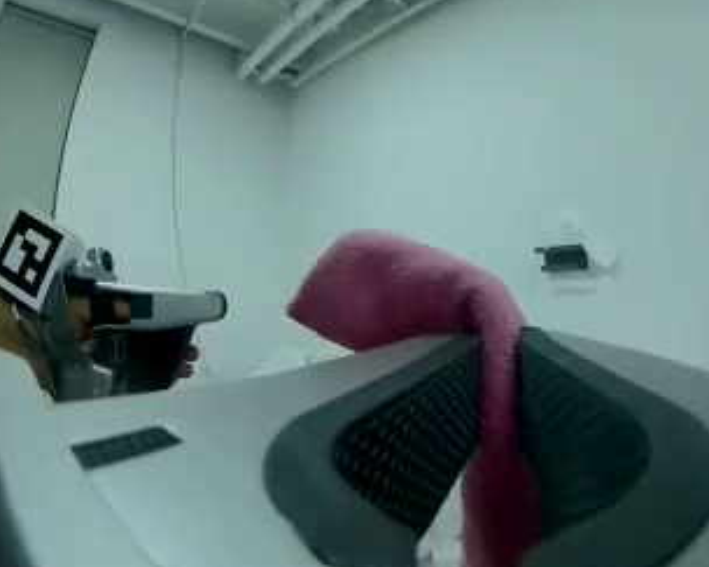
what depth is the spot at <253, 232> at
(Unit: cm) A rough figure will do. ~270 cm
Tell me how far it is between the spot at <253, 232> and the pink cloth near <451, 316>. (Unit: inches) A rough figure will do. ~107 in
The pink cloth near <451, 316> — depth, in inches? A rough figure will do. ~4 in
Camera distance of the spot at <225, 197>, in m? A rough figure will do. ~2.58 m
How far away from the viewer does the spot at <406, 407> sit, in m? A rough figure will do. ~0.08 m
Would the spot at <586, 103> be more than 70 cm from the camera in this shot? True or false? true
